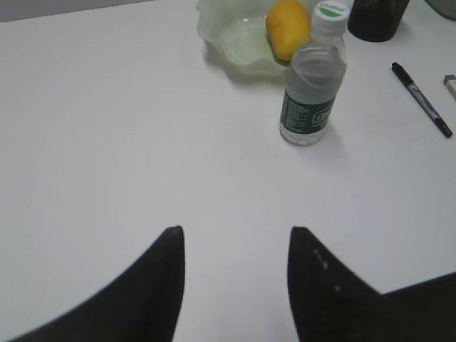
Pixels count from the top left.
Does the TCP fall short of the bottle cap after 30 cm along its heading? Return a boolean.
False
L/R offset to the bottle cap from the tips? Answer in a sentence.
Lining my fingers up with the bottle cap takes a sideways move of 8.5 cm right.
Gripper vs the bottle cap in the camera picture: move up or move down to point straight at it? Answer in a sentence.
Judging by the wrist camera, the tool tip reaches alignment with the bottle cap by moving up.
